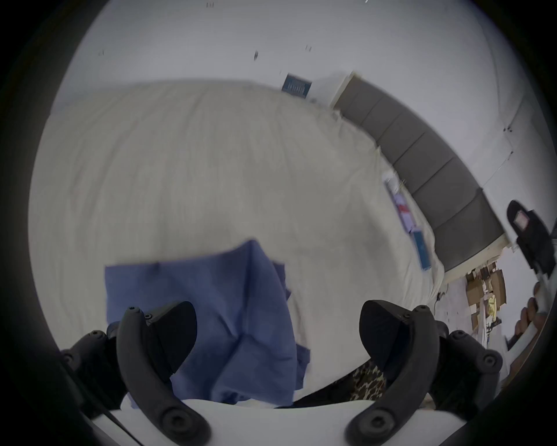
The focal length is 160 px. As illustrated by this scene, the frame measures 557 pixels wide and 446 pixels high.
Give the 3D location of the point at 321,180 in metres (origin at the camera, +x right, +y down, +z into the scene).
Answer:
(0.096, -0.099, 0.362)

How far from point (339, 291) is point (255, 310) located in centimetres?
14.0

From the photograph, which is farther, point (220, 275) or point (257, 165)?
point (257, 165)

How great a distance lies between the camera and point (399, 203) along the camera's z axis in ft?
1.568

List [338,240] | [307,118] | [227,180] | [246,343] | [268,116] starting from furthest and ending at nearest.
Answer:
[307,118] > [268,116] > [338,240] > [227,180] > [246,343]

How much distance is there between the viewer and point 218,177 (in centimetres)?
26.4

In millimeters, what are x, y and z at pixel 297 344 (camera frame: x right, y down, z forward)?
(24, 158, 177)

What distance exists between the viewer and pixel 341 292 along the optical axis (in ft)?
0.788

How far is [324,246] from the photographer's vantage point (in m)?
0.274

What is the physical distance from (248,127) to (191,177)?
0.228 meters

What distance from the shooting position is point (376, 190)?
452mm

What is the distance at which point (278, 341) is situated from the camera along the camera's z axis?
0.544 ft

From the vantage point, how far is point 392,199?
482mm

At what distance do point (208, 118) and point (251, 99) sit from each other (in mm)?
274

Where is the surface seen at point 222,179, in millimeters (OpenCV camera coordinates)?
(-96, -76, 265)

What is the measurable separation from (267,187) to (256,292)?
0.596 feet

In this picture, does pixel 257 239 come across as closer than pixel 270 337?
No

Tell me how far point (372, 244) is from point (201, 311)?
13.55 inches

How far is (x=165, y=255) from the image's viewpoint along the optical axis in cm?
17.6

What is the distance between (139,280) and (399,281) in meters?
0.484

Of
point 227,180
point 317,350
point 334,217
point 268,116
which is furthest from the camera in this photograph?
point 268,116

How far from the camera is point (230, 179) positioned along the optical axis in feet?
0.890

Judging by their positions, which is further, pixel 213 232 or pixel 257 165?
pixel 257 165
